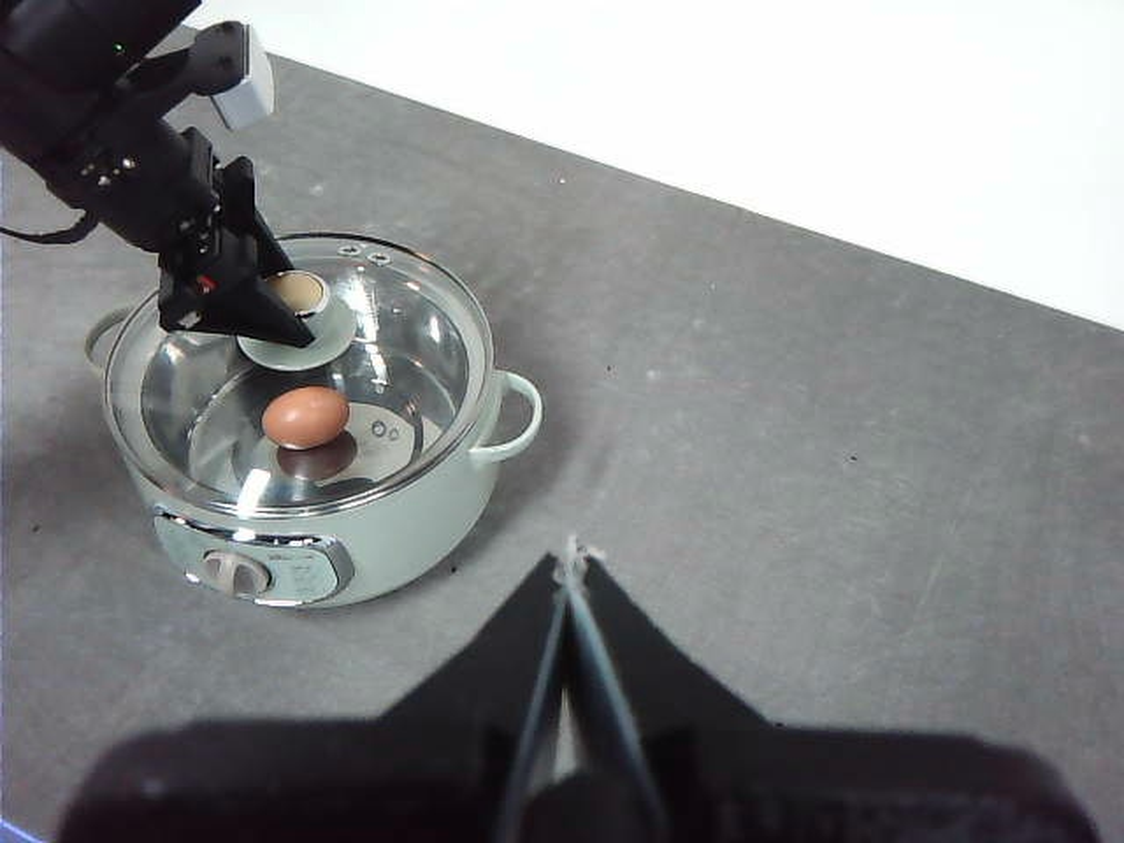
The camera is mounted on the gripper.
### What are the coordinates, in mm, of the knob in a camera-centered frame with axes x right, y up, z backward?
[-198, -88, -459]

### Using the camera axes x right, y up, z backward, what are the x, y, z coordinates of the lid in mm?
[-265, 13, -544]

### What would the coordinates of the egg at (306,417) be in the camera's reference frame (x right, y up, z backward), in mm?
[-187, 1, -549]

